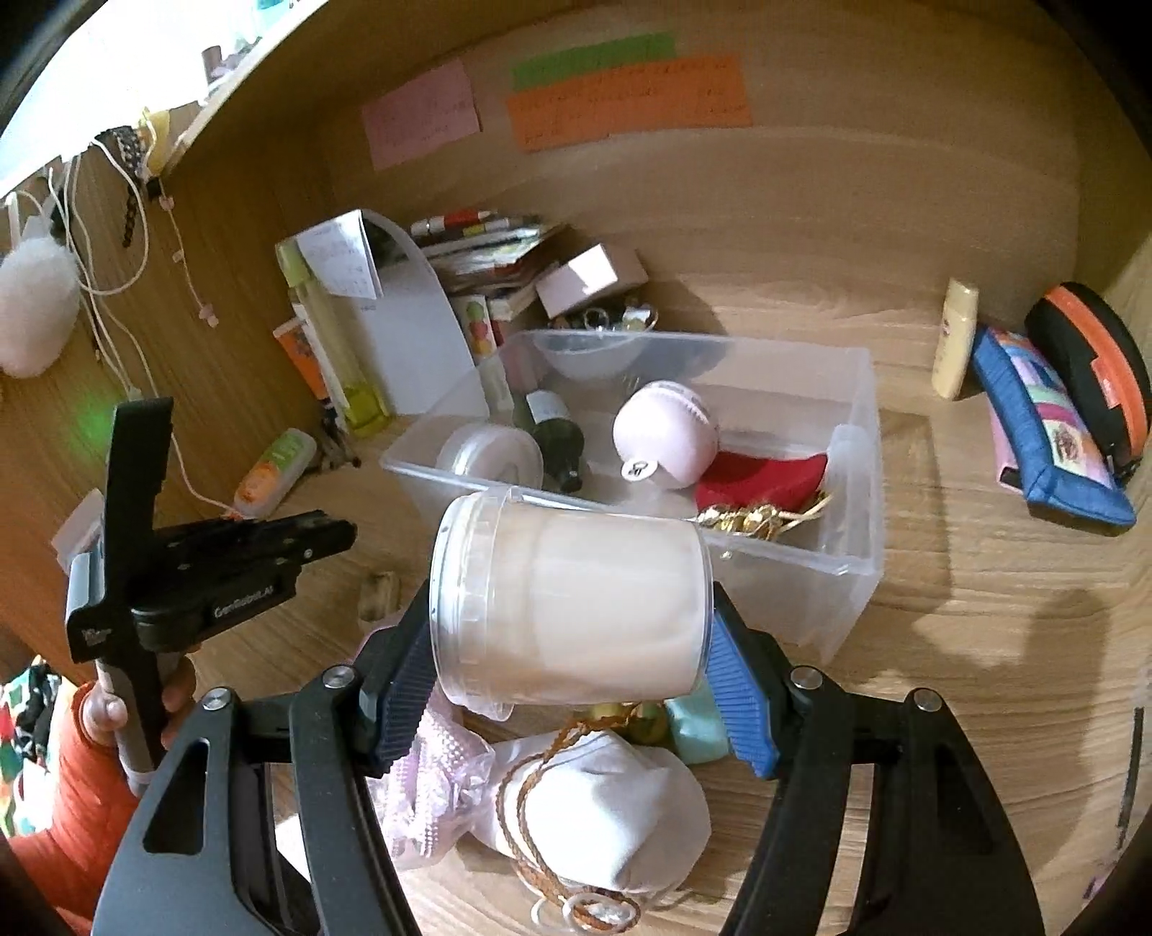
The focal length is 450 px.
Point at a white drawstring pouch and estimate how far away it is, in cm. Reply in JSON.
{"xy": [618, 817], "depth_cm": 9.8}
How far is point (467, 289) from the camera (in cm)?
33.7
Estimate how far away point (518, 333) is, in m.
0.334
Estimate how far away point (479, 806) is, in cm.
11.9
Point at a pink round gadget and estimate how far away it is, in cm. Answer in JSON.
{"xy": [666, 437], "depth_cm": 23.9}
